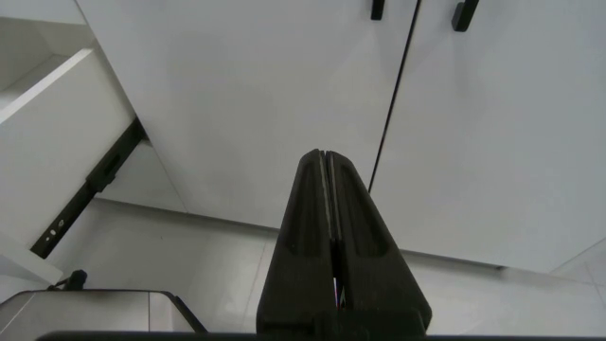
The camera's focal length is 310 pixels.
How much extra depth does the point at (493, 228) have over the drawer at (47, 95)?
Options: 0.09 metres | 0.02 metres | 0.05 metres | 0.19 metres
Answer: 0.19 metres
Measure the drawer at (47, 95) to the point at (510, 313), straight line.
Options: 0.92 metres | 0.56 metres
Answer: 0.92 metres
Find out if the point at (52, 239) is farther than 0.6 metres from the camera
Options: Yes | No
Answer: No
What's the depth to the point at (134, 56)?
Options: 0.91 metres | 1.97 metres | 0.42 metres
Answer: 0.42 metres
